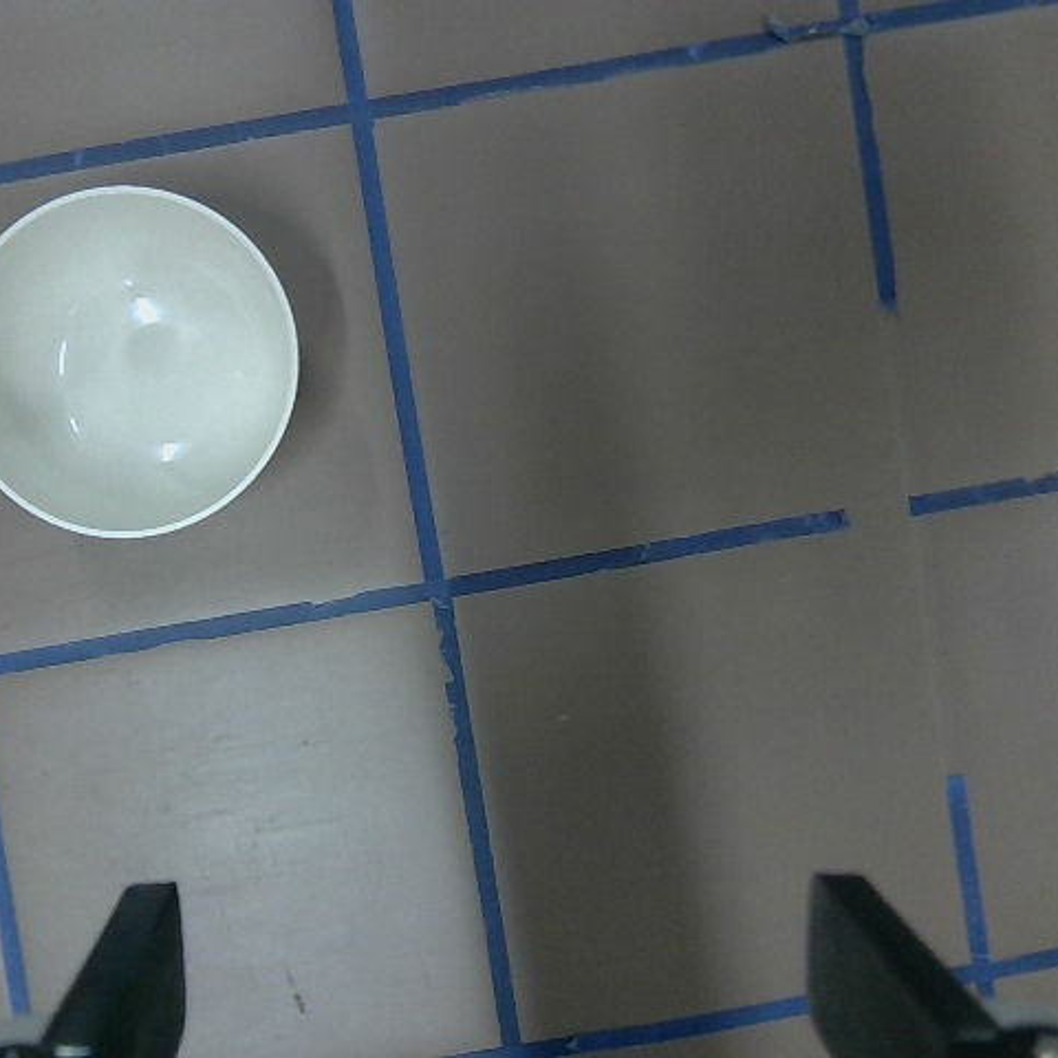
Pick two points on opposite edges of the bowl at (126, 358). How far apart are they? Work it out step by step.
Real size ≈ 15.1 cm
Opposite edges: (122, 188), (122, 536)
Apparent size = 536 - 188 = 348 px
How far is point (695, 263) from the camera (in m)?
0.505
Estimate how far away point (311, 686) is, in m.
0.512
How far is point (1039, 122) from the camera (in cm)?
50.2
